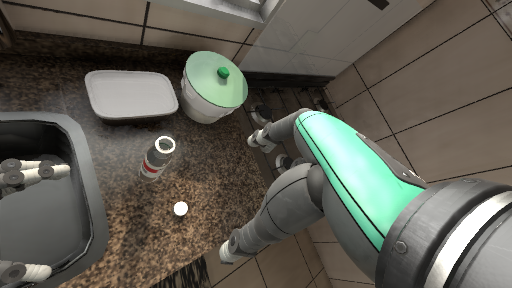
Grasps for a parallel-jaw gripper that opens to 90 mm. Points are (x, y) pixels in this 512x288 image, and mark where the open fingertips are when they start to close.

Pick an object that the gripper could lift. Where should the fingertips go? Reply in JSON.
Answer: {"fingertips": [[174, 198], [183, 219]]}

